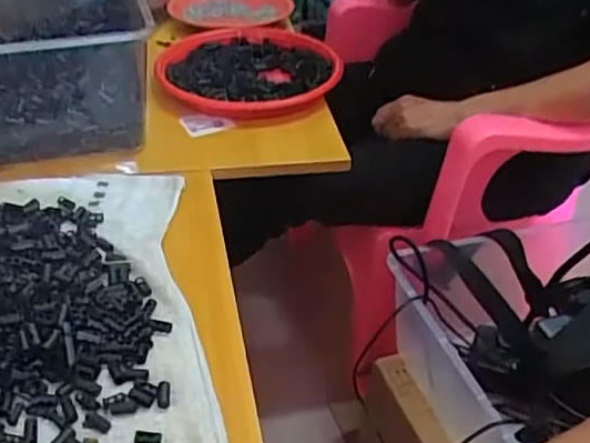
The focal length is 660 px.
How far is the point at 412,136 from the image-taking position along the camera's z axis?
2.965 feet

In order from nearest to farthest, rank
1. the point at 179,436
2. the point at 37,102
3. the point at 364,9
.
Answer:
the point at 179,436 → the point at 37,102 → the point at 364,9

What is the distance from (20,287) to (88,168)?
0.23m

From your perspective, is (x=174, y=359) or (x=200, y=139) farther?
(x=200, y=139)

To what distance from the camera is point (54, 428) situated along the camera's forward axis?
440 millimetres

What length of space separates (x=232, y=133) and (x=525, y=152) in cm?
37.8

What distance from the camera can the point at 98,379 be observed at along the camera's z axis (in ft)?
1.56

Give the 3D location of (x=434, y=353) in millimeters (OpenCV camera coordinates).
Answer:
(168, 160, 811)

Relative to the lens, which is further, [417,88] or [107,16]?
[417,88]

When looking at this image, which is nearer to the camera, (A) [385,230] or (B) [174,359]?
(B) [174,359]

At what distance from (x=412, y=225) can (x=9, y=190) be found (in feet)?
1.78

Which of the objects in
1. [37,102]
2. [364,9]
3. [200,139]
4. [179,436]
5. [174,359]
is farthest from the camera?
[364,9]

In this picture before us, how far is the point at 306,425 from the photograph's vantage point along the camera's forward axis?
3.437 ft

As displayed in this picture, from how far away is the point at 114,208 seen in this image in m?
0.64

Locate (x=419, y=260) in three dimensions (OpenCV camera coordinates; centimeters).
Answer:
(15.2, 4.8, 82.0)

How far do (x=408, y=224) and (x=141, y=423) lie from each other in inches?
22.72

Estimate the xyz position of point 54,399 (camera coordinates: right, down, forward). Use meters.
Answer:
(-0.172, 0.127, 0.458)

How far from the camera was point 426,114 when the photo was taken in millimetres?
905

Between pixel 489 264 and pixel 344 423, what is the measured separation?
1.137ft

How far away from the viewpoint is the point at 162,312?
0.53m

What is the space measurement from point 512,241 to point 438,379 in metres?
0.20

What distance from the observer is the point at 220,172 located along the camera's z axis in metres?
0.71

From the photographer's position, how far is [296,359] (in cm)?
120.6
